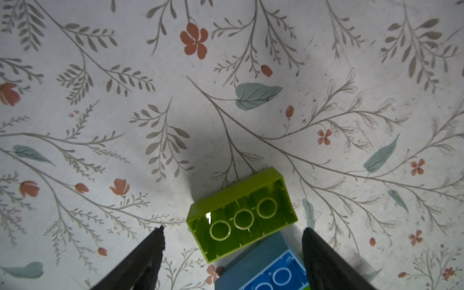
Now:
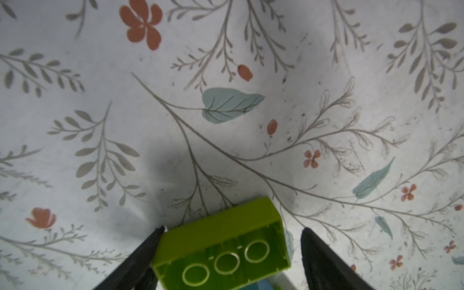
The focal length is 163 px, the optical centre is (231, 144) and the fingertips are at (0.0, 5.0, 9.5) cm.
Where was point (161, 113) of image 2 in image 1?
[206, 104]
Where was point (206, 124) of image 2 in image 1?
[239, 111]
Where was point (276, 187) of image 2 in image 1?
[295, 162]
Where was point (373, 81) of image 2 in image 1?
[371, 70]
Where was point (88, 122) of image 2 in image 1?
[156, 112]
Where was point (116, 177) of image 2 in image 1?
[173, 154]
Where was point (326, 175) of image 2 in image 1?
[338, 151]
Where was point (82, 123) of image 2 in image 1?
[152, 113]
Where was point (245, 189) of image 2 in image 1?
[270, 164]
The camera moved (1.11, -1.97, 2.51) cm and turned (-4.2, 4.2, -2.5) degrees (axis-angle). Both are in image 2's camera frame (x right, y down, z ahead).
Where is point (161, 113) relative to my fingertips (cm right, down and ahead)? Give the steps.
In image 1: (206, 104)
Lens distortion: small
Without the rotation = (206, 104) rotated by (4.2, -4.2, 2.5) degrees = (195, 89)
Disparity in x = 195 - 161 = 34 px
Pixels from centre = 195 - 231 = -36 px
Depth = (focal length × move right - pixels from centre × move ahead) / disparity = (163 × 1.11 - (-36) × 2.51) / 34 = (180.93 - (-90.36)) / 34 = 271.29 / 34 = 8.0 cm
Right of the camera = (x - centre x) × depth / focal length = (161 - 231) × 8.0 / 163 = -3.4 cm
Down from the camera = (y - centre y) × depth / focal length = (113 - 144) × 8.0 / 163 = -1.5 cm
Offset = (right, down, depth) - fingertips = (-3.4, -1.5, 8.0) - (0.0, 5.0, 9.5) = (-3.4, -6.5, -1.5) cm
Between the fingers? no
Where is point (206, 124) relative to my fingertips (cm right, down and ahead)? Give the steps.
In image 1: (239, 111)
Lens distortion: small
Without the rotation = (239, 111) rotated by (4.2, -4.2, 2.5) degrees = (229, 99)
Disparity in y = 99 - 124 = -25 px
Pixels from centre = 99 - 144 = -45 px
Depth = (focal length × move down - pixels from centre × move ahead) / disparity = (163 × (-1.97) - (-45) × 2.51) / (-25) = (-321.11 - (-112.95)) / (-25) = -208.16 / (-25) = 8.3 cm
Right of the camera = (x - centre x) × depth / focal length = (206 - 231) × 8.3 / 163 = -1.3 cm
Down from the camera = (y - centre y) × depth / focal length = (124 - 144) × 8.3 / 163 = -1.0 cm
Offset = (right, down, depth) - fingertips = (-1.3, -1.0, 8.3) - (0.0, 5.0, 9.5) = (-1.3, -6.0, -1.2) cm
Between the fingers? no
